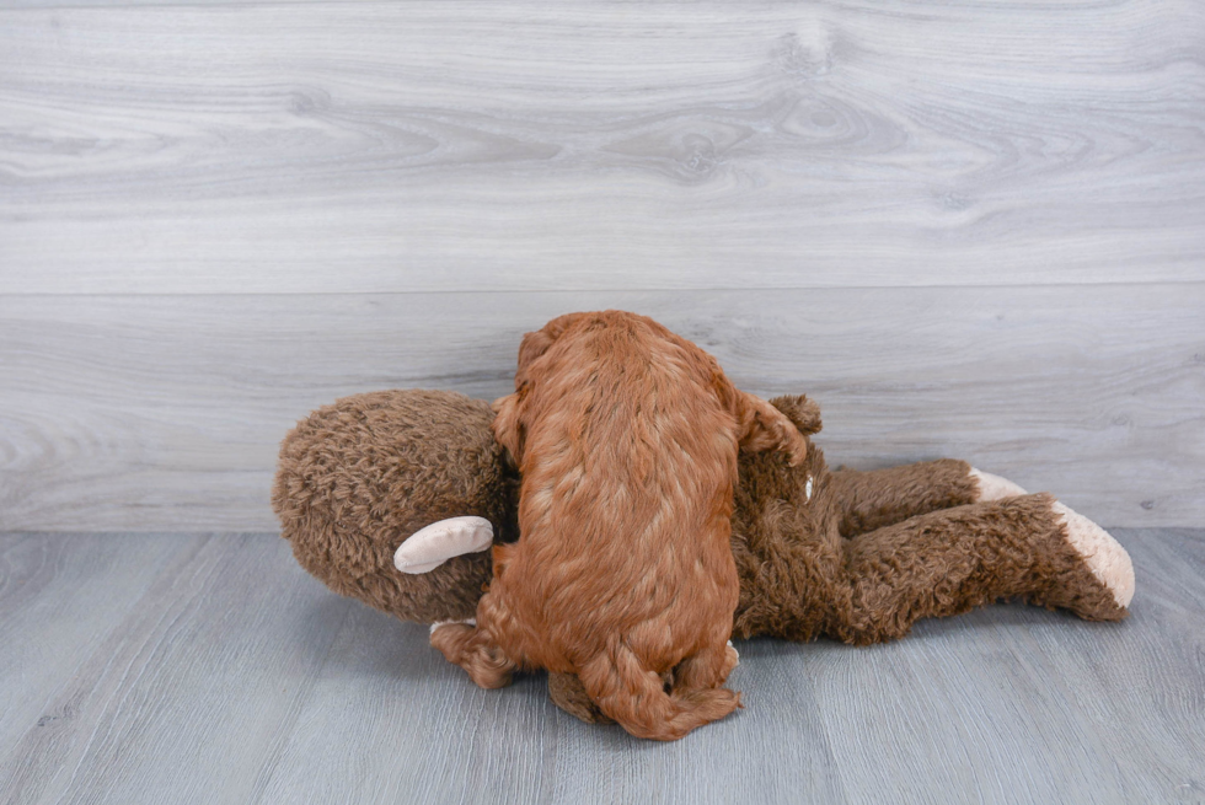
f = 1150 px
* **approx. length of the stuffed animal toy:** 58 cm
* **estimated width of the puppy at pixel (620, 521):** 12 cm
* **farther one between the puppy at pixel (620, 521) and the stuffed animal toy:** The stuffed animal toy
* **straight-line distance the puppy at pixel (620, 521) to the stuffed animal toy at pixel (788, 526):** 16 cm
